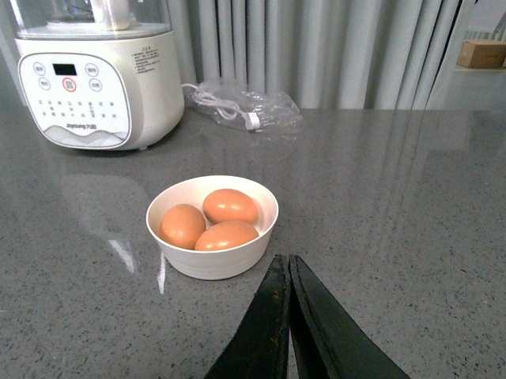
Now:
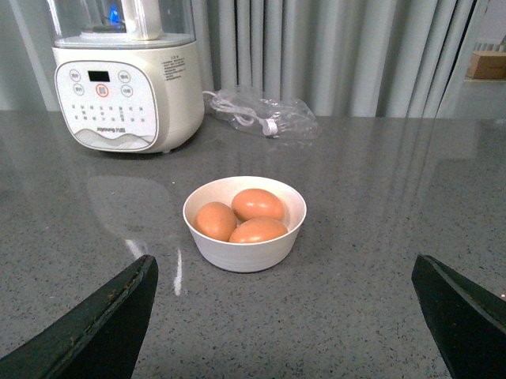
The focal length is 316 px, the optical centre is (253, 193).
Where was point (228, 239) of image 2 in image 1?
[193, 246]
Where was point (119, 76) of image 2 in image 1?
[87, 69]
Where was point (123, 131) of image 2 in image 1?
[94, 127]
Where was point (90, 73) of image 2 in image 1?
[55, 66]
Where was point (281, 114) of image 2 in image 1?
[263, 108]
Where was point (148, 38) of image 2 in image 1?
[117, 28]
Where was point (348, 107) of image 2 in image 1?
[335, 99]
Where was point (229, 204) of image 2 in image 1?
[199, 206]
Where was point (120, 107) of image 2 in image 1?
[90, 103]
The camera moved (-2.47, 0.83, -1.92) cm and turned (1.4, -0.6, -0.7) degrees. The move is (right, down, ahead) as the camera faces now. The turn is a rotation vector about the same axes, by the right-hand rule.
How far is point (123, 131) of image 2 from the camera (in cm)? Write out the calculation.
Same point in image 1: (94, 127)
Lens distortion: small
Corrected for the turn = (94, 127) rotated by (-1.4, 0.6, 0.7) degrees = (100, 133)
Parallax in x = 100 - 123 = -23 px
Pixels from centre = 100 - 253 = -153 px
Depth = (focal length · move right - pixels from centre · move ahead) / parallax = (316 · (-2.47) - (-153) · (-1.92)) / (-23) = (-780.52 - 293.76) / (-23) = -1074.28 / (-23) = 46.7 cm
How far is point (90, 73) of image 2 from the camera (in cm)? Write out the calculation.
Same point in image 1: (55, 66)
Lens distortion: small
Corrected for the turn = (55, 66) rotated by (-1.4, 0.6, 0.7) degrees = (63, 73)
Parallax in x = 63 - 90 = -27 px
Pixels from centre = 63 - 253 = -190 px
Depth = (focal length · move right - pixels from centre · move ahead) / parallax = (316 · (-2.47) - (-190) · (-1.92)) / (-27) = (-780.52 - 364.8) / (-27) = -1145.32 / (-27) = 42.4 cm
